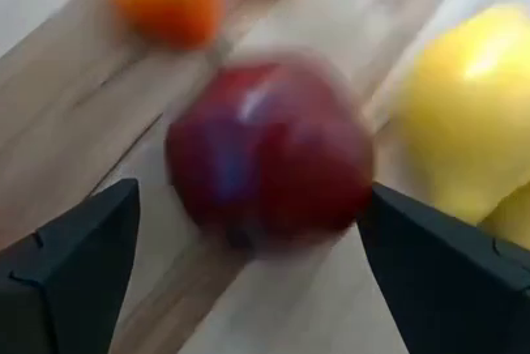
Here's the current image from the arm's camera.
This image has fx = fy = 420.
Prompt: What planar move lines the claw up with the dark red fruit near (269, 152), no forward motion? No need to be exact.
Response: Right: 0.00 m, then up: 0.02 m.

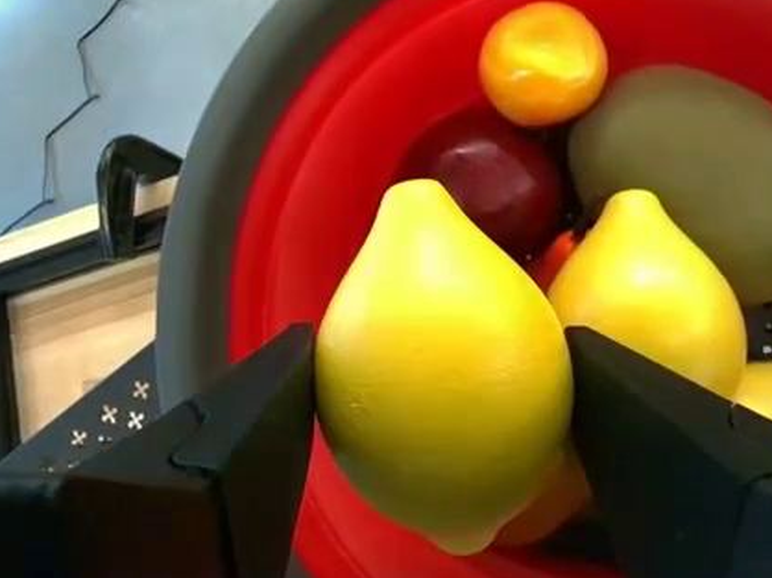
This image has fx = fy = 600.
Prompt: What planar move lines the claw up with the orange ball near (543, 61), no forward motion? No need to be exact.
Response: Right: 0.03 m, then up: 0.05 m.

